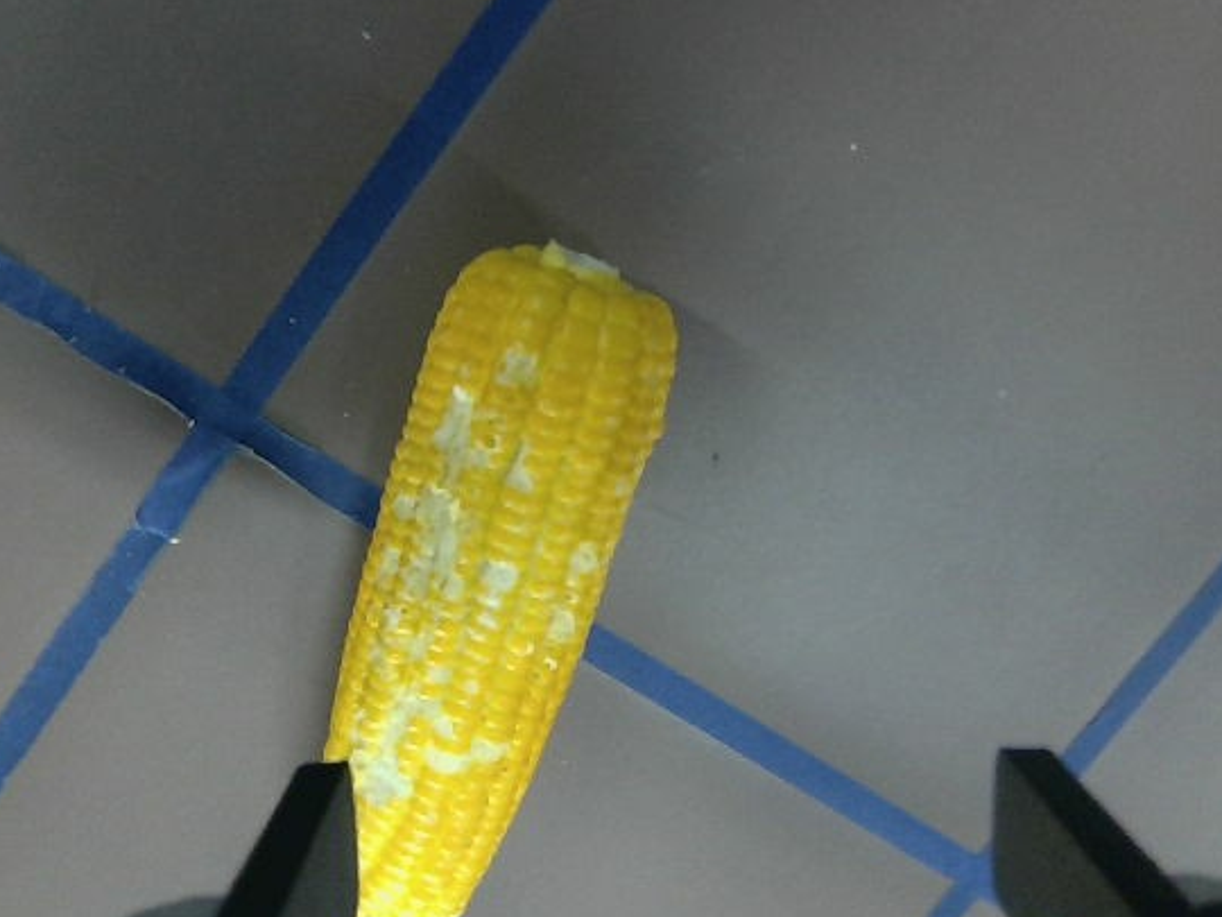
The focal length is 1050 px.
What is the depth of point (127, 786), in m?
0.254
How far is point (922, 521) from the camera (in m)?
0.264
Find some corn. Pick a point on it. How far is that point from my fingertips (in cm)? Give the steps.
Where the fingertips would meet: at (666, 779), depth ~ 16.0 cm
Corn: at (537, 415), depth ~ 19.5 cm
Forward = object depth - fingertip depth = 19.5 - 16.0 = 3.5 cm
Right of the fingertips ~ -2.1 cm
Down from the fingertips ~ -5.5 cm
Total distance = sqrt(forward**2 + right**2 + down**2) = sqrt(3.5**2 + (-2.1)**2 + (-5.5)**2) = 6.8 cm
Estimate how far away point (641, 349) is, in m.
0.200
